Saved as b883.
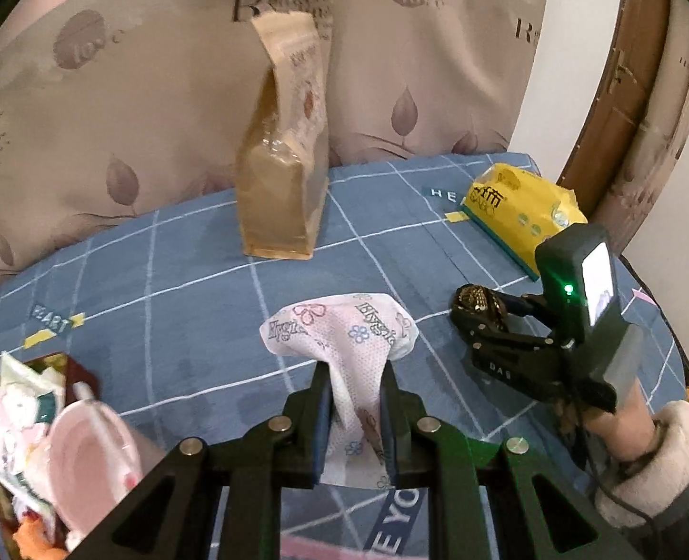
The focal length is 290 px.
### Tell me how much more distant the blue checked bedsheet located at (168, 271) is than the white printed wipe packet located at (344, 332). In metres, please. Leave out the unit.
0.186

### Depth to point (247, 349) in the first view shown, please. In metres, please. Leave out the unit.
0.239

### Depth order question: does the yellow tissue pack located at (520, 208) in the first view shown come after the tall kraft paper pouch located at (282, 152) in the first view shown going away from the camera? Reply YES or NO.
YES

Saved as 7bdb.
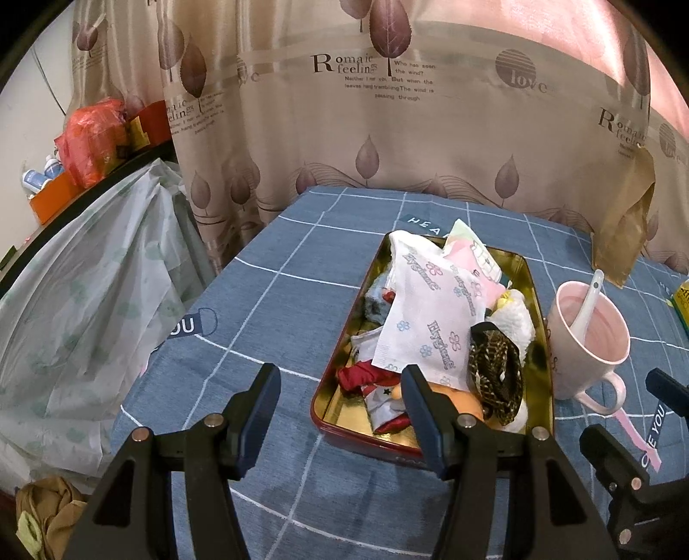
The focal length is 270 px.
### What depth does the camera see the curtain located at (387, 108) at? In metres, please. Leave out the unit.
0.382

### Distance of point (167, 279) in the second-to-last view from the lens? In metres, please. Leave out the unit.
0.281

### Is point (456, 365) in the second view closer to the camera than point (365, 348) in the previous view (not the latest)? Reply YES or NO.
NO

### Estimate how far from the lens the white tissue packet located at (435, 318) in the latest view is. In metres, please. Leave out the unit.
0.160

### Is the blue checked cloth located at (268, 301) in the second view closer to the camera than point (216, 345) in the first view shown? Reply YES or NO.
NO

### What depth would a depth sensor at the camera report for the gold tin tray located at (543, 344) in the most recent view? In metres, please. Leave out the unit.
0.172

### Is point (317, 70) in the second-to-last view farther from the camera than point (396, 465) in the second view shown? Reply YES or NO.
YES

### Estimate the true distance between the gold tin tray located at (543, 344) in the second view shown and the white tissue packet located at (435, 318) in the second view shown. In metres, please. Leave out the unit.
0.116

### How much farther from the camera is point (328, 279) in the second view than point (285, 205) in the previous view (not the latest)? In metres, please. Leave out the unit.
0.069

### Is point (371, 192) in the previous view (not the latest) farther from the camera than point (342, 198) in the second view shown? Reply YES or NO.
NO

